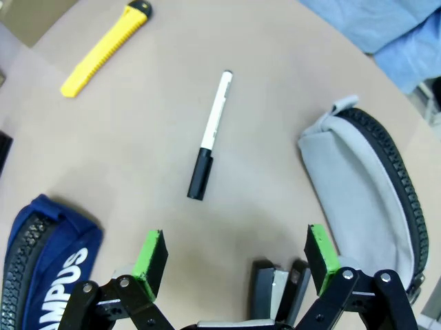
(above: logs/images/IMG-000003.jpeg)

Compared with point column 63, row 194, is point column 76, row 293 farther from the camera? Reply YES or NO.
NO.
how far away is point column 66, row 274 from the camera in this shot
7.7 in.
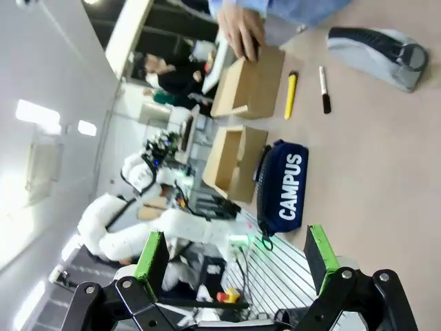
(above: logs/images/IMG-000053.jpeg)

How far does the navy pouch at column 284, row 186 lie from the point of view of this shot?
21.9 in.
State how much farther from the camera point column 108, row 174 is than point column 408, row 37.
207.9 in.
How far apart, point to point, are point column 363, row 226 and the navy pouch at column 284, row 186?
8.7 in.
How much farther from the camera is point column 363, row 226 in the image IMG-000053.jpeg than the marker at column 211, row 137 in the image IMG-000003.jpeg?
4.5 in.
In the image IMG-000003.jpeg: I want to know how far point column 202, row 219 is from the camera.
9.5 in.
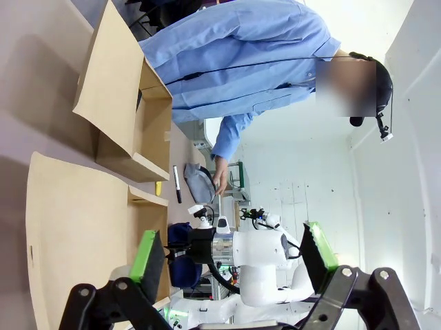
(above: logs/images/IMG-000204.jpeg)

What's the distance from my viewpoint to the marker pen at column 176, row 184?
34.4 in.
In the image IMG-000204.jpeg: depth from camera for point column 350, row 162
144.6 in.
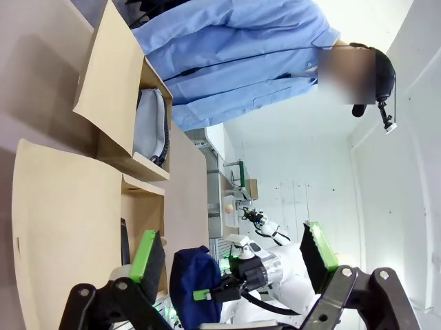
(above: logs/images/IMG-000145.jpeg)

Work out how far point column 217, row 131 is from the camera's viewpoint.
69.2 in.
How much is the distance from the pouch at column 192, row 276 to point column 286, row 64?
26.0 in.
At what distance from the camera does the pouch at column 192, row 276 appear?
19.4 in.
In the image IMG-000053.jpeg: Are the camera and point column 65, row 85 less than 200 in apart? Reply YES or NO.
YES.
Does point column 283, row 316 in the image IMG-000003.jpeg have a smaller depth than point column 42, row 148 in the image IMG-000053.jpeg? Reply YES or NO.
YES.
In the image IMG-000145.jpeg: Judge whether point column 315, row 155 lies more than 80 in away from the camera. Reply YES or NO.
YES.
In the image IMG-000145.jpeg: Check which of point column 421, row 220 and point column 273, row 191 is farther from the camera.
Point column 273, row 191.
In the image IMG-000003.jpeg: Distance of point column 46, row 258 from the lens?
6.0 in.
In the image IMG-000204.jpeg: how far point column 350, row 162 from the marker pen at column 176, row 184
141.6 in.
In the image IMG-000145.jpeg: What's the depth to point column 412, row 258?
78.1 in.
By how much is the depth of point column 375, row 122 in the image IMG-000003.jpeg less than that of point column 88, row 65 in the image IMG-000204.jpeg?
3.3 in.
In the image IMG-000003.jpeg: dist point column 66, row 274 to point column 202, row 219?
5.8 in.
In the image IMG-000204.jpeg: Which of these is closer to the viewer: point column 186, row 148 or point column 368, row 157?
Point column 186, row 148.
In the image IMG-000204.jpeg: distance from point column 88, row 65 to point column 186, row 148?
30.3 in.
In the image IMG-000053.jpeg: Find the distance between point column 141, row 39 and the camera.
196.5 in.
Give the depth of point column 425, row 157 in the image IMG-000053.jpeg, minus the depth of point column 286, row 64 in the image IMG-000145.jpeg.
-18.1 in.
